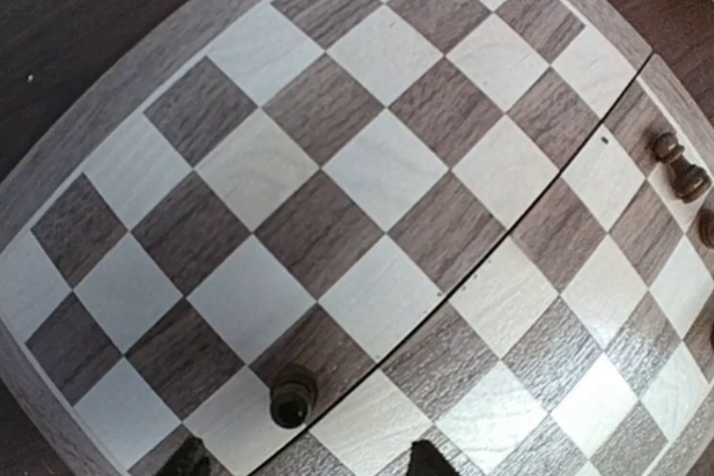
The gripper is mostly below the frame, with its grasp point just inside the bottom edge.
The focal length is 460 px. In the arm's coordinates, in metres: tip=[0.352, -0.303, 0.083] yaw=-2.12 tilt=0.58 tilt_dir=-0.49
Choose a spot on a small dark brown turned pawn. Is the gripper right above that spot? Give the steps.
Small dark brown turned pawn: at (690, 183)
Going straight down, the gripper lands at: (314, 413)
Gap right in the image ≈ 0.143 m
Gap up in the image ≈ 0.076 m
Image right, in the arm's axes = (cos(yaw), sin(yaw)) = (cos(-2.12), sin(-2.12)) = (-0.522, -0.853)
Image up, in the arm's axes = (-sin(yaw), cos(yaw)) = (0.853, -0.522)
Move = gap right × image right + gap up × image up = 0.143 × (-0.522, -0.853) + 0.076 × (0.853, -0.522) = (-0.010, -0.162) m
Target = tip + move = (0.352, -0.303) + (-0.010, -0.162) = (0.342, -0.465) m
Length of the move = √((-0.010)² + (-0.162)²) = 0.162 m
Lined up (within 0.02 m)? 0.162 ≥ 0.02, so no
